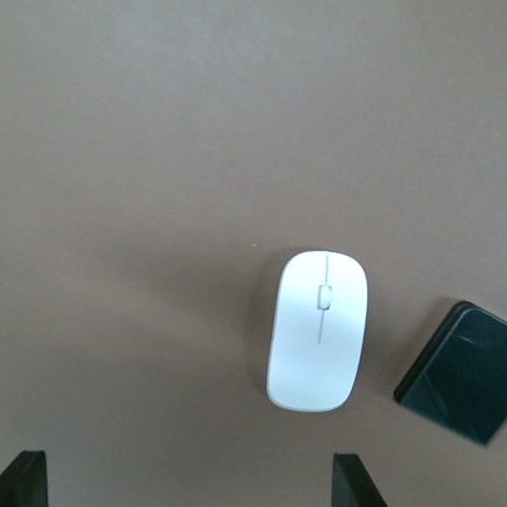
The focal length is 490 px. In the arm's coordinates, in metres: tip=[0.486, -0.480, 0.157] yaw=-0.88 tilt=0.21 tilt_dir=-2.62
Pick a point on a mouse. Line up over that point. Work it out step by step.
Mouse: pixel (317, 329)
Going straight down, the gripper lands at: (214, 301)
Offset right in the picture ≈ 0.066 m
Offset up in the picture ≈ -0.010 m
Picture right, in the arm's axes = (cos(yaw), sin(yaw)) = (cos(-0.88), sin(-0.88)) = (0.637, -0.771)
Picture up, in the arm's axes = (-sin(yaw), cos(yaw)) = (0.771, 0.637)
Move = offset right × picture right + offset up × picture up = 0.066 × (0.637, -0.771) + (-0.010) × (0.771, 0.637) = (0.034, -0.057) m
Goal = tip + move = (0.486, -0.480) + (0.034, -0.057) = (0.520, -0.537) m
Distance to move = √(0.034² + (-0.057)²) = 0.066 m
Already lined up (within 0.02 m)? 0.066 ≥ 0.02, so no
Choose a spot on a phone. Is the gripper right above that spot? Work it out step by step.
Phone: pixel (473, 371)
Going straight down, the gripper lands at: (214, 301)
Offset right in the picture ≈ 0.170 m
Offset up in the picture ≈ -0.046 m
Picture right, in the arm's axes = (cos(yaw), sin(yaw)) = (cos(-0.88), sin(-0.88)) = (0.637, -0.771)
Picture up, in the arm's axes = (-sin(yaw), cos(yaw)) = (0.771, 0.637)
Move = offset right × picture right + offset up × picture up = 0.170 × (0.637, -0.771) + (-0.046) × (0.771, 0.637) = (0.073, -0.160) m
Goal = tip + move = (0.486, -0.480) + (0.073, -0.160) = (0.559, -0.640) m
Distance to move = √(0.073² + (-0.160)²) = 0.176 m
Lined up (within 0.02 m)? 0.176 ≥ 0.02, so no
